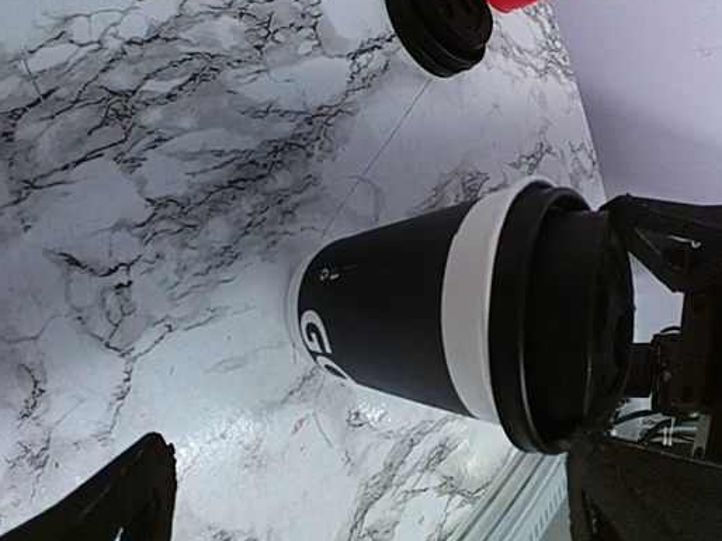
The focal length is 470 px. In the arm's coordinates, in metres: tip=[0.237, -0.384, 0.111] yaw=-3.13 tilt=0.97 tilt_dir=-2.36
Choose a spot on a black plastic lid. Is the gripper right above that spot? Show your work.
Black plastic lid: pixel (438, 13)
Going straight down, the gripper lands at: (177, 392)
Gap right in the picture ≈ 0.140 m
Gap up in the picture ≈ 0.211 m
Picture right, in the arm's axes = (cos(yaw), sin(yaw)) = (cos(-3.13), sin(-3.13)) = (-1.000, -0.012)
Picture up, in the arm's axes = (-sin(yaw), cos(yaw)) = (0.012, -1.000)
Move = gap right · picture right + gap up · picture up = 0.140 · (-1.000, -0.012) + 0.211 · (0.012, -1.000) = (-0.137, -0.213) m
New position = tip + move = (0.237, -0.384) + (-0.137, -0.213) = (0.100, -0.597) m
Distance to move = √((-0.137)² + (-0.213)²) = 0.253 m
Lined up (within 0.02 m)? 0.253 ≥ 0.02, so no
